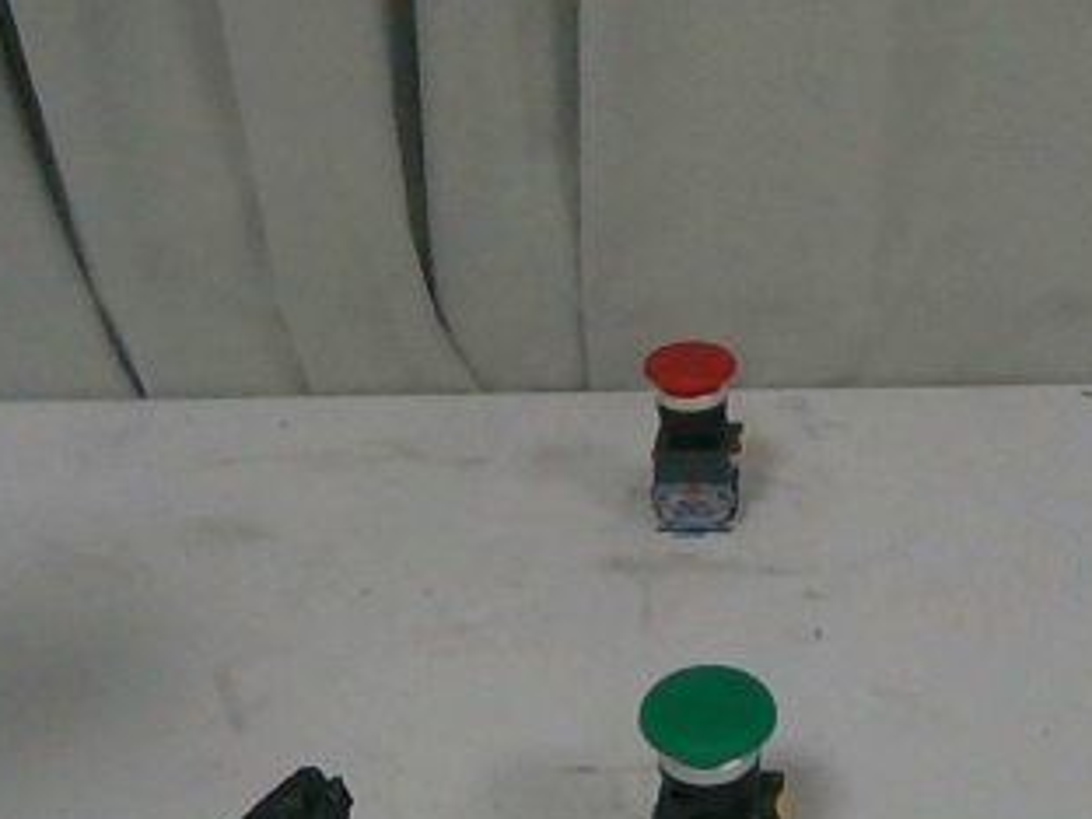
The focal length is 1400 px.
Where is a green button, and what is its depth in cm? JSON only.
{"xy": [712, 715], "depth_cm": 38.3}
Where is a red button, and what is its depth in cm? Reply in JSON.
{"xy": [694, 365], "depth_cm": 56.5}
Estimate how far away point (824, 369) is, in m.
0.691
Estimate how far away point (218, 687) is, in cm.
51.5
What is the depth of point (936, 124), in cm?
61.0
